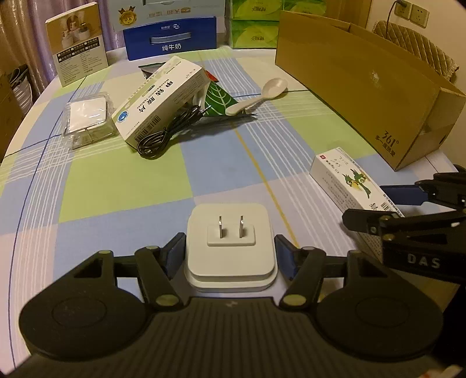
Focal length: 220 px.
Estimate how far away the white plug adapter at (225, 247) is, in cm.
13.8
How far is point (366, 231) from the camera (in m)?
0.140
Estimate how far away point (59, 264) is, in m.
0.143
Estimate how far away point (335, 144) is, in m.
0.254
